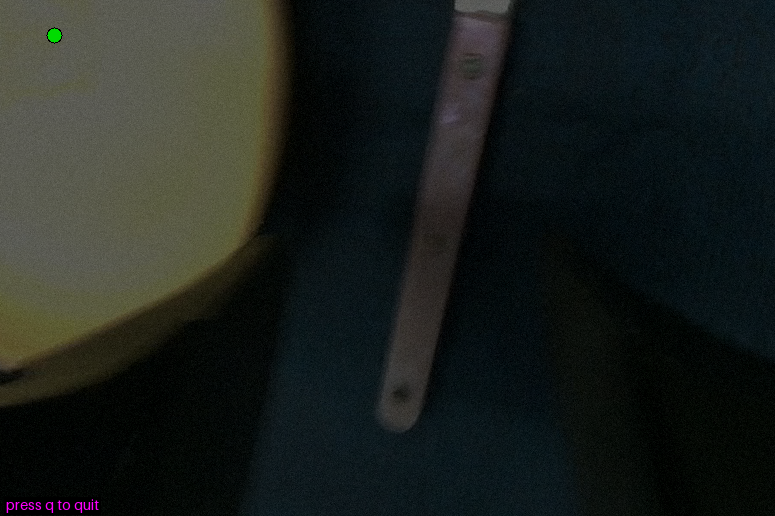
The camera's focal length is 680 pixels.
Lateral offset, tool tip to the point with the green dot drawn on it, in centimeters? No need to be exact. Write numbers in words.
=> eleven centimetres left
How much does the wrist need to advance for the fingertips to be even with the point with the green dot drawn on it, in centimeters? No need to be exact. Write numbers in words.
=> seven centimetres
